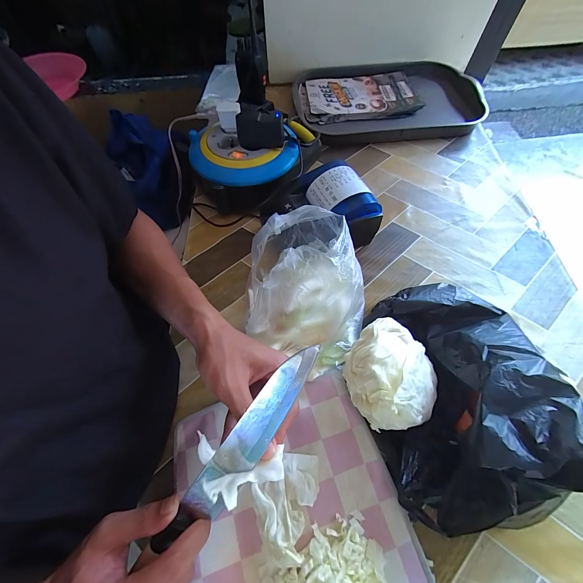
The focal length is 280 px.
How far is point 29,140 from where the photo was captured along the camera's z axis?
156mm

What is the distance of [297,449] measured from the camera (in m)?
0.297

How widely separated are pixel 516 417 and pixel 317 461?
190mm

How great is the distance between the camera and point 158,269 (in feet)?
1.023

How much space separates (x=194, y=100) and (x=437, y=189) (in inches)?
23.15

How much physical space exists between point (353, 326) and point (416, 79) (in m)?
0.706

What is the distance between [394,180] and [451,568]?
0.543 metres

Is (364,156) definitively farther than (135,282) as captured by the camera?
Yes

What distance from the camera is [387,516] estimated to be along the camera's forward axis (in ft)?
0.905

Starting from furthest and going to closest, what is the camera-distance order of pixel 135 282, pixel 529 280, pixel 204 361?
pixel 529 280
pixel 135 282
pixel 204 361

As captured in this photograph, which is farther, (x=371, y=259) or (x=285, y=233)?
(x=371, y=259)

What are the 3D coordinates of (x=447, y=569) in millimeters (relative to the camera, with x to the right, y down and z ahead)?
(150, 267, 265)

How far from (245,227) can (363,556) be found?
1.433ft

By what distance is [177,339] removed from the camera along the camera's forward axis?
37.1cm

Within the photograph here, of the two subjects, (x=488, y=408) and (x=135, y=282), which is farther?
(x=135, y=282)

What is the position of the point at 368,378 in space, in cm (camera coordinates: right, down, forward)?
(7.8, 8.8, 27.8)

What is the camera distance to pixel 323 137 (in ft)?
1.781

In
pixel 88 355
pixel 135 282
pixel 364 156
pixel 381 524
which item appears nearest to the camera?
pixel 88 355

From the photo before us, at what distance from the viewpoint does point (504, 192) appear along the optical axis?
1.711 feet

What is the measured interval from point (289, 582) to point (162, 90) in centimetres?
92.2

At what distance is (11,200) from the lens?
14.8 centimetres

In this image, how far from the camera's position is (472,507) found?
0.242 m

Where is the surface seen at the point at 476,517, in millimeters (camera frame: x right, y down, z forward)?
(159, 194, 237)
